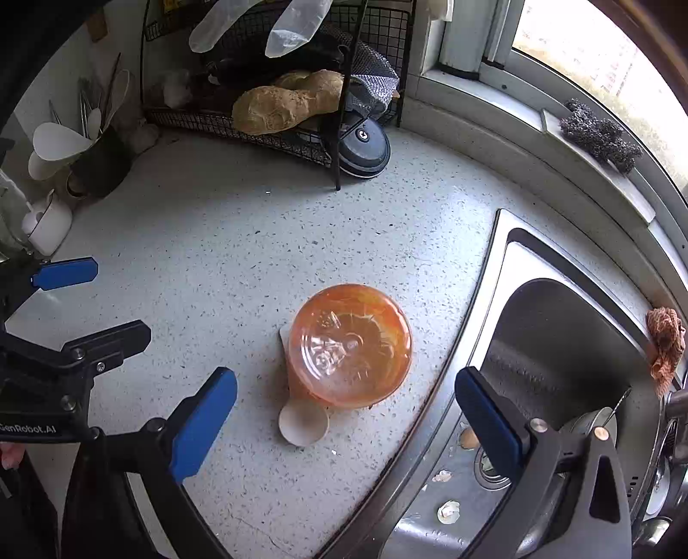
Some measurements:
From the image, the width of the orange container is estimated at 0.059 meters.
Along the camera's viewing axis, the orange container is 0.123 meters out.
